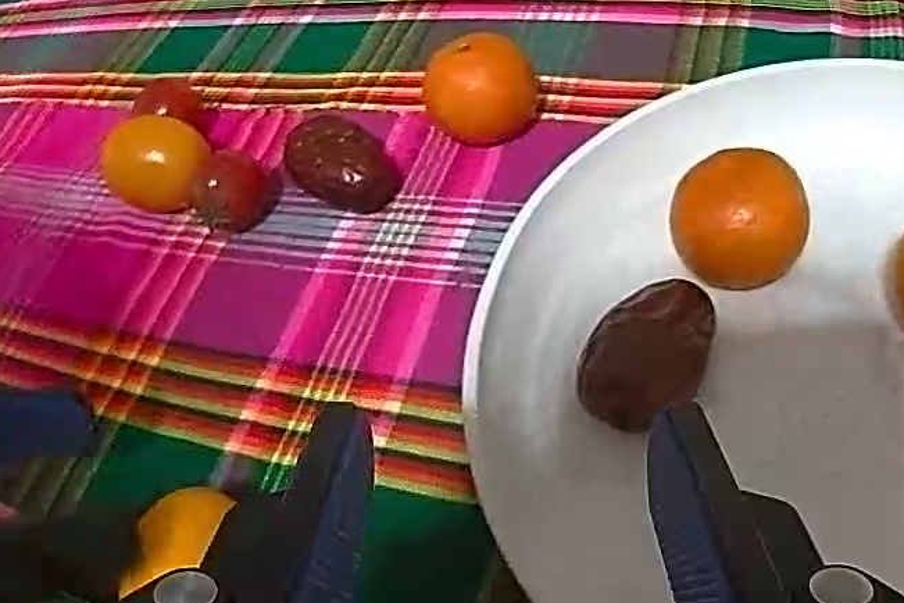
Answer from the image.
### Moving sideways, through which edge could the brown date leave the frame after the shorter trip: left or right?
Options: right | left
right

### Would tapping the brown date from the right move it closer to the middle of the image?
Options: no | yes
yes

### Which direction, left or right, would you tug the yellow-orange tomato at <154, 161> to get it farther from the middle of the image?
Options: left | right
left

### Does the yellow-orange tomato at <154, 161> miss out on being the more distant of it and the brown date from the lens?
Options: yes | no
no

### If this image were split down the middle into two tiles, which tile would lack the yellow-orange tomato at <154, 161>, right or left?
Options: right | left
right

